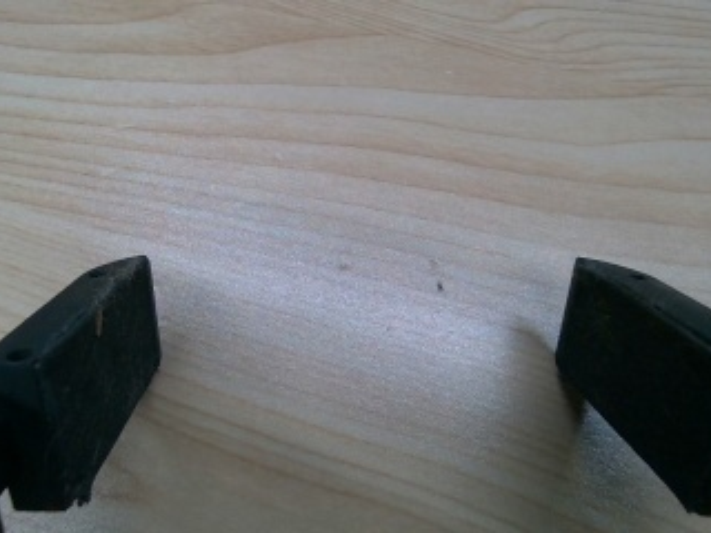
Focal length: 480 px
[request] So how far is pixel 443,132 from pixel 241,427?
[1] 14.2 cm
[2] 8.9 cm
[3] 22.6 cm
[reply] 2
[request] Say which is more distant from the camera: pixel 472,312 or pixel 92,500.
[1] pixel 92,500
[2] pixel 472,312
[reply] 2
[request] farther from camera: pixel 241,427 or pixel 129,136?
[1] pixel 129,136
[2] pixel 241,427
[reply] 1
